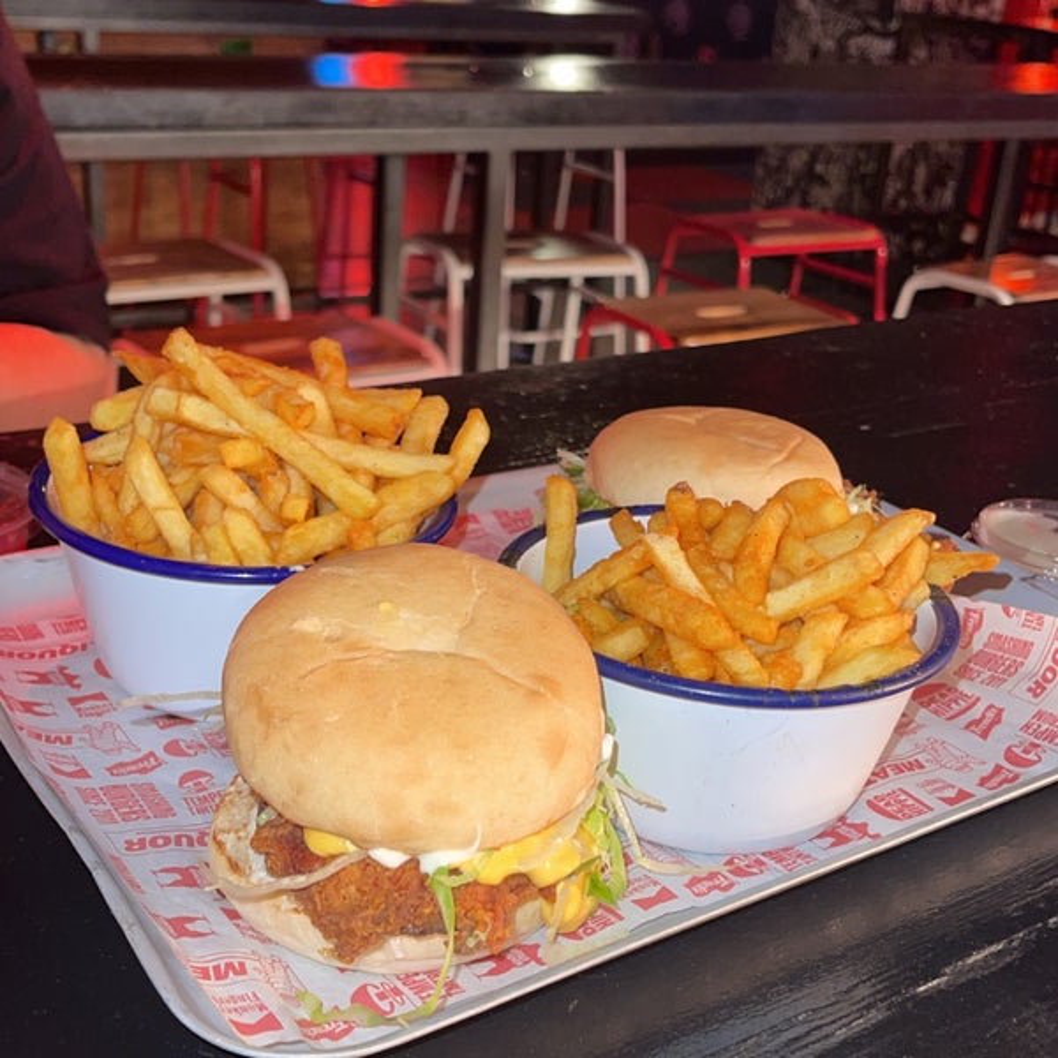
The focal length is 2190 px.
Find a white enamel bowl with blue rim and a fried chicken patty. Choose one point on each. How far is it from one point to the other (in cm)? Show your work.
White enamel bowl with blue rim: at (745, 734), depth ≈ 60.2 cm
Fried chicken patty: at (388, 898), depth ≈ 55.0 cm
Gap across the image ≈ 10.1 cm
Depth gap = 60.2 − 55.0 = 5.2 cm
Distance = √(gap across the image² + depth gap²) = √(10.1² + 5.2²) = 11.4 cm
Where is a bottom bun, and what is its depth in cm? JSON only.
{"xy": [298, 923], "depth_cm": 55.5}
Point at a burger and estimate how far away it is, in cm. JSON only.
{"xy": [411, 762], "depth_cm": 53.8}
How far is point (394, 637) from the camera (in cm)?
56.8
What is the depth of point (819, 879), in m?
0.612
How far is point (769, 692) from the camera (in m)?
0.593
